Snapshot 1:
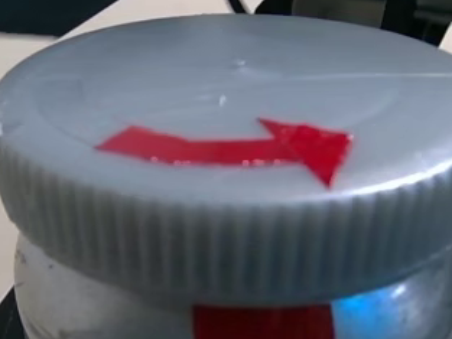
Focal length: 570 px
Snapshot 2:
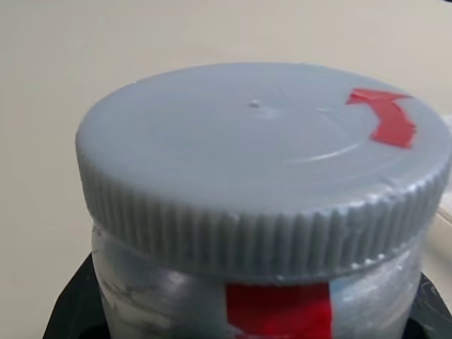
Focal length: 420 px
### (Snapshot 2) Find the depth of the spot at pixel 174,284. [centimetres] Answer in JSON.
{"answer_cm": 6.3}

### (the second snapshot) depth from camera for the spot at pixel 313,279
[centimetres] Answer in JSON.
{"answer_cm": 6.0}

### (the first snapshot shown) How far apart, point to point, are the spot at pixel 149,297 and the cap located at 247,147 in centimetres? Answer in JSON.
{"answer_cm": 2.0}

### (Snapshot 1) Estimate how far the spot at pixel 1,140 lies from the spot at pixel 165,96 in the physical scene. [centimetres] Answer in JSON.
{"answer_cm": 2.1}

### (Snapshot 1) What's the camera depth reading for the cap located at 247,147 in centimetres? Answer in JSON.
{"answer_cm": 6.3}

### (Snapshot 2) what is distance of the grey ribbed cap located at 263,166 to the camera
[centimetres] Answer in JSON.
{"answer_cm": 6.1}

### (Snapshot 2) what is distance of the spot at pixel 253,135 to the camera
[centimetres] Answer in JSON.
{"answer_cm": 6.8}

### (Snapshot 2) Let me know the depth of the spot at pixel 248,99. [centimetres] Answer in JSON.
{"answer_cm": 7.9}

